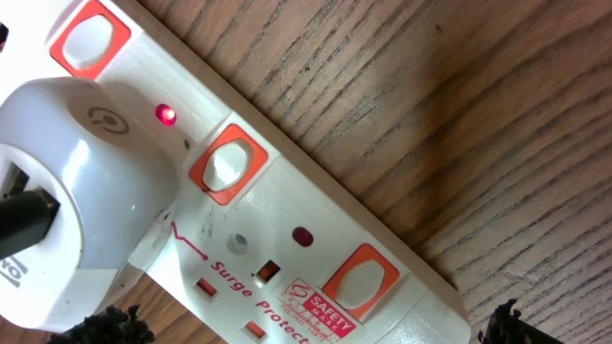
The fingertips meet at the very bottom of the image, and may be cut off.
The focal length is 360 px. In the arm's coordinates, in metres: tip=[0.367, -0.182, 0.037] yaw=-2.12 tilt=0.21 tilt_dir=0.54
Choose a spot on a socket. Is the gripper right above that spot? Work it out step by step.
Socket: pixel (327, 275)
Spot straight below the gripper: (323, 288)
Gap right in the picture ≈ 0.000 m
Gap up in the picture ≈ 0.004 m
Picture right, in the arm's axes = (cos(yaw), sin(yaw)) = (cos(-2.12), sin(-2.12)) = (-0.522, -0.853)
Picture up, in the arm's axes = (-sin(yaw), cos(yaw)) = (0.853, -0.522)
Move = gap right × picture right + gap up × picture up = 0.000 × (-0.522, -0.853) + 0.004 × (0.853, -0.522) = (0.003, -0.002) m
Goal = tip + move = (0.367, -0.182) + (0.003, -0.002) = (0.370, -0.184) m
Distance to move = √(0.003² + (-0.002)²) = 0.004 m
Lined up (within 0.02 m)? 0.004 < 0.02, so yes
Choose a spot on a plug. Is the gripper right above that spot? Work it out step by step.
Plug: pixel (66, 189)
Spot straight below the gripper: (323, 288)
Gap right in the picture ≈ -0.052 m
Gap up in the picture ≈ 0.040 m
Picture right, in the arm's axes = (cos(yaw), sin(yaw)) = (cos(-2.12), sin(-2.12)) = (-0.522, -0.853)
Picture up, in the arm's axes = (-sin(yaw), cos(yaw)) = (0.853, -0.522)
Move = gap right × picture right + gap up × picture up = -0.052 × (-0.522, -0.853) + 0.040 × (0.853, -0.522) = (0.061, 0.023) m
Goal = tip + move = (0.367, -0.182) + (0.061, 0.023) = (0.428, -0.159) m
Distance to move = √(0.061² + 0.023²) = 0.065 m
Lined up (within 0.02 m)? 0.065 ≥ 0.02, so no
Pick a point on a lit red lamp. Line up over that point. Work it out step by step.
Lit red lamp: pixel (165, 114)
Spot straight below the gripper: (323, 288)
Gap right in the picture ≈ -0.048 m
Gap up in the picture ≈ 0.052 m
Picture right, in the arm's axes = (cos(yaw), sin(yaw)) = (cos(-2.12), sin(-2.12)) = (-0.522, -0.853)
Picture up, in the arm's axes = (-sin(yaw), cos(yaw)) = (0.853, -0.522)
Move = gap right × picture right + gap up × picture up = -0.048 × (-0.522, -0.853) + 0.052 × (0.853, -0.522) = (0.069, 0.014) m
Goal = tip + move = (0.367, -0.182) + (0.069, 0.014) = (0.436, -0.168) m
Distance to move = √(0.069² + 0.014²) = 0.070 m
Lined up before moving (within 0.02 m)? 0.070 ≥ 0.02, so no
